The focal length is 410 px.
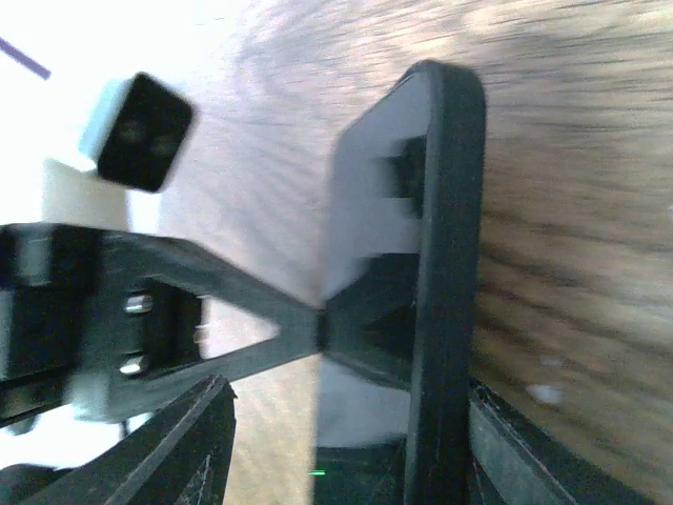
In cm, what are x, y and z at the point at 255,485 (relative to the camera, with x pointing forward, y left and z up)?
(22.4, 4.4, -12.8)

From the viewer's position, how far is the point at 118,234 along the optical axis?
0.14 metres

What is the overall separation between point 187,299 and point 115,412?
0.160 ft

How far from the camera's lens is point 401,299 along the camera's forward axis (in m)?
0.09

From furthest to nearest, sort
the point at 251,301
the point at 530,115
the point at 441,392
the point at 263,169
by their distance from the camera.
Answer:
the point at 263,169, the point at 251,301, the point at 530,115, the point at 441,392

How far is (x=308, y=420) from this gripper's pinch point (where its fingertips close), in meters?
0.10

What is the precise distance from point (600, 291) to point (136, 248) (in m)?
0.14

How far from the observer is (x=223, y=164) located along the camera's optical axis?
0.30 meters

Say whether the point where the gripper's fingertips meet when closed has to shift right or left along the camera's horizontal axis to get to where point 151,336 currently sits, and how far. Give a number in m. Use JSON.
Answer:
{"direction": "left", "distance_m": 0.067}

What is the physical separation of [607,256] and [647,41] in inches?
1.75

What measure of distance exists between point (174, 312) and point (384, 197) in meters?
0.11

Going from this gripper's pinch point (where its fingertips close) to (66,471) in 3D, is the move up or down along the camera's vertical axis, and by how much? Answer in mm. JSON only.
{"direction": "down", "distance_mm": 141}

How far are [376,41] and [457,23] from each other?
41 mm

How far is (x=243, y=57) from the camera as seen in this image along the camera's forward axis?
11.11 inches

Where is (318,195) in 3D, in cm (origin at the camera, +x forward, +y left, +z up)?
(18.7, 0.7, 2.6)

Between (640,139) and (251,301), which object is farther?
(251,301)

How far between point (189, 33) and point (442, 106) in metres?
0.43

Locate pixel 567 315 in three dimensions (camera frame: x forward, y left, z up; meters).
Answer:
(0.093, -0.053, -0.014)

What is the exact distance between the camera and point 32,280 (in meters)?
0.12

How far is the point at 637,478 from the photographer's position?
80 mm

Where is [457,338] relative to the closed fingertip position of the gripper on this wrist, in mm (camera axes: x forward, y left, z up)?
(-17, -22, 18)

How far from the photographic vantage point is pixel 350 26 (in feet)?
0.57

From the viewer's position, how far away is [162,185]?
0.575 feet

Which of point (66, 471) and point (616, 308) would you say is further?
point (66, 471)

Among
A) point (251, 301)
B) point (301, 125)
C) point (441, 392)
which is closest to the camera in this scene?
point (441, 392)

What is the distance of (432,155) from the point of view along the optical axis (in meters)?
0.08
